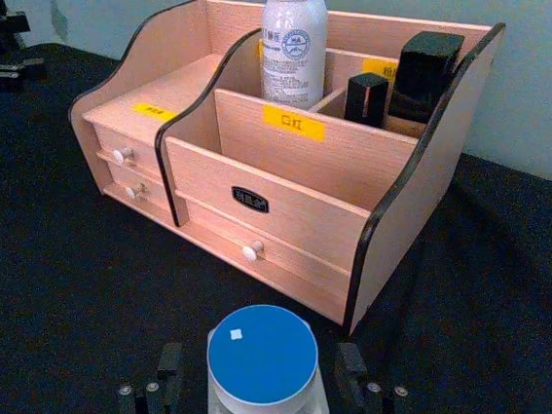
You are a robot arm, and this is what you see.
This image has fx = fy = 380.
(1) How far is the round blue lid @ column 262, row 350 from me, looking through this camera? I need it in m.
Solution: ~0.186 m.
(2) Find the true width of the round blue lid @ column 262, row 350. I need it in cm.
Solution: ~5.2 cm.
